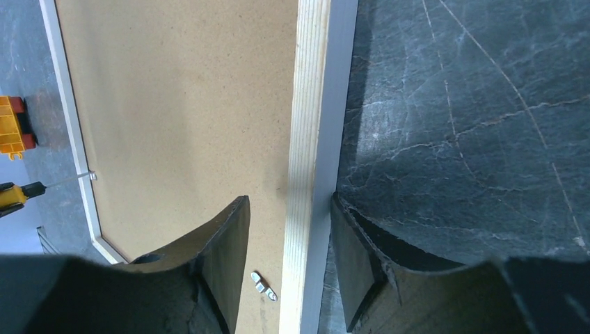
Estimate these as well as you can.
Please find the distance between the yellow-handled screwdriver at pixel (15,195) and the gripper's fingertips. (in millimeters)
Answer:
About 283mm
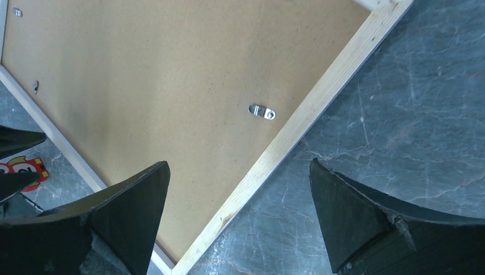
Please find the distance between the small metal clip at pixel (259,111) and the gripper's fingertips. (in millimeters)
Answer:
About 66mm
